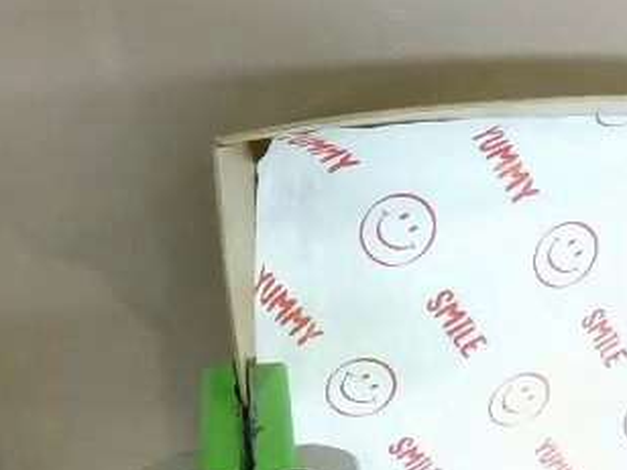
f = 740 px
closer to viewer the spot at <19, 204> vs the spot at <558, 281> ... The spot at <19, 204>.
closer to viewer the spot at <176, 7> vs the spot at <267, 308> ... The spot at <176, 7>.
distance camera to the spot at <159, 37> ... 14.8 centimeters.
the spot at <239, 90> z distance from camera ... 15.5 centimeters.
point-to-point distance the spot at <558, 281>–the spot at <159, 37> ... 11.5 centimeters.
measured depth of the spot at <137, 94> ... 15.2 centimeters.
